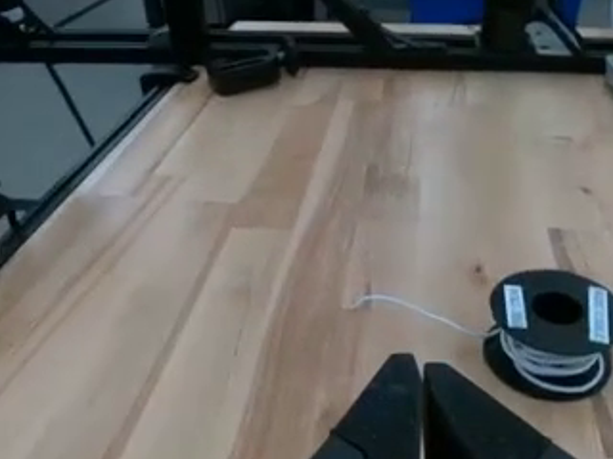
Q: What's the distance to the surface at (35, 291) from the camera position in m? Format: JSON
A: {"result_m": 0.397}
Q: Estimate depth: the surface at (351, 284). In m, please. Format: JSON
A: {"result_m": 0.384}
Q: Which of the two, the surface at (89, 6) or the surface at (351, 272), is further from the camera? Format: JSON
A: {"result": "surface at (89, 6)"}
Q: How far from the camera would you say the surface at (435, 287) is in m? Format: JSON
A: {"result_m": 0.375}
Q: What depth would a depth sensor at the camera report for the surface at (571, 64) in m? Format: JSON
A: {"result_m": 0.670}
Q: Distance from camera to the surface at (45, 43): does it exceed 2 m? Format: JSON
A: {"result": false}
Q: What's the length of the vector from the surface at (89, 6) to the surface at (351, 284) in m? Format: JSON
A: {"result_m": 3.973}
